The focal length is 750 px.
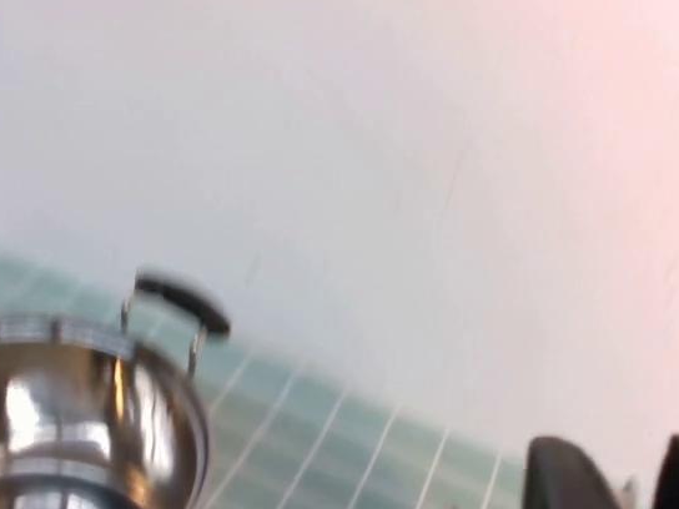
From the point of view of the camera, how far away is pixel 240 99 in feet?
1.957

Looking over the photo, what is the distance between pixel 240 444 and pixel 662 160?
378mm

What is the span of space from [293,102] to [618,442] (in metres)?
0.374

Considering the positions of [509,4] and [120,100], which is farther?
[120,100]

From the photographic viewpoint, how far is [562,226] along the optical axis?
0.543m

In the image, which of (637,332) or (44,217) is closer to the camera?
(637,332)

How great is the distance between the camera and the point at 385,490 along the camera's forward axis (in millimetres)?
602

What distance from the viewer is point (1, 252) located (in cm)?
74.1

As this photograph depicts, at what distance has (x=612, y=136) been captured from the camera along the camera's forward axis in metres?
0.499

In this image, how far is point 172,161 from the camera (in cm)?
65.3

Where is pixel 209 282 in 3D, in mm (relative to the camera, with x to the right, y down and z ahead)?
(-122, 26, 704)

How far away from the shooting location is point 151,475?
520 millimetres

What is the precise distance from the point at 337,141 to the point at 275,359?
8.95 inches

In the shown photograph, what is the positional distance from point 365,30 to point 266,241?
206mm

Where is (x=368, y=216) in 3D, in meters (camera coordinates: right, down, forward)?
(0.023, -0.030, 0.600)

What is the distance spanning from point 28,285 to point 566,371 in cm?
48.8

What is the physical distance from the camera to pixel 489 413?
0.647 m

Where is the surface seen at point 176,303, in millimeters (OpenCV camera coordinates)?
(-113, 34, 523)

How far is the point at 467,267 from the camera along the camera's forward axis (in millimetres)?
588

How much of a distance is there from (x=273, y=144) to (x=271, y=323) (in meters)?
0.178

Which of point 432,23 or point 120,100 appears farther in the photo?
point 120,100
